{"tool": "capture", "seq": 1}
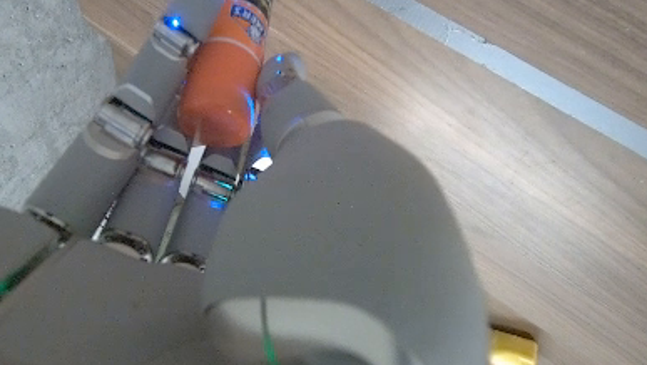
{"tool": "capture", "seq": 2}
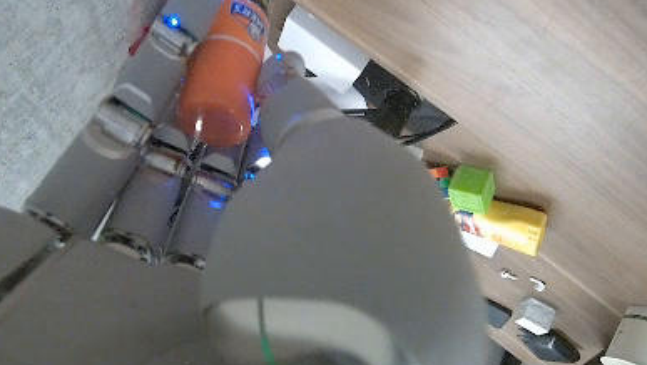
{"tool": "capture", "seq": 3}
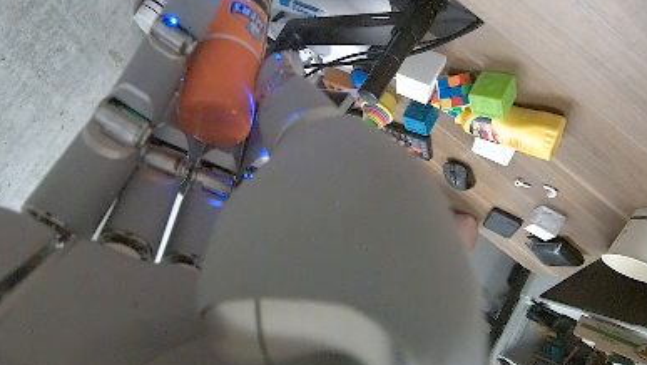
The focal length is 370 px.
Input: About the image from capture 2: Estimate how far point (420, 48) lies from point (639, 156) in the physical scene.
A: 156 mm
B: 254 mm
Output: B
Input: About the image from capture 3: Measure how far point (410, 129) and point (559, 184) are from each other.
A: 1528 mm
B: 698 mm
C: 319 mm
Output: C
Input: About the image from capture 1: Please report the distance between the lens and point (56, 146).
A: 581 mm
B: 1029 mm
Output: A
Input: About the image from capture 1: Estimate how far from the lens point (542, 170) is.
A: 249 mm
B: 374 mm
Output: B
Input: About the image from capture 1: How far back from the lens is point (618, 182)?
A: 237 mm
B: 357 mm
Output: B
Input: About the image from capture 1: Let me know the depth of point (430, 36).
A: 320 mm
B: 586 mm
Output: A
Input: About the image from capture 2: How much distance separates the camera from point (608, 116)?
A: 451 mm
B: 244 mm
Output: A
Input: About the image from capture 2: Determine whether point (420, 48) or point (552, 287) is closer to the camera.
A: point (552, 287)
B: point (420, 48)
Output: B
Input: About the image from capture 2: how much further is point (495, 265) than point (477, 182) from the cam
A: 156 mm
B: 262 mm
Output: B
